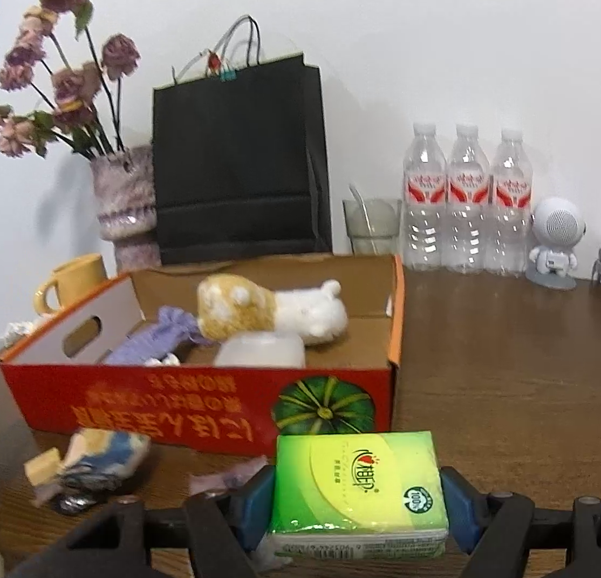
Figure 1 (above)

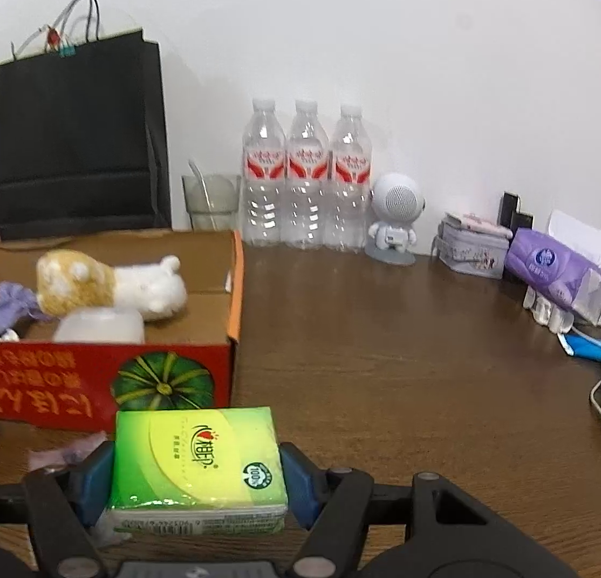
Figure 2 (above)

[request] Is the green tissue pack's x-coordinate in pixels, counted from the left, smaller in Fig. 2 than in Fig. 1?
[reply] yes
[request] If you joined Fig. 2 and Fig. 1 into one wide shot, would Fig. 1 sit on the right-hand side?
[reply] no
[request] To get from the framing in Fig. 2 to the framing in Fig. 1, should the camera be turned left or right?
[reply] left
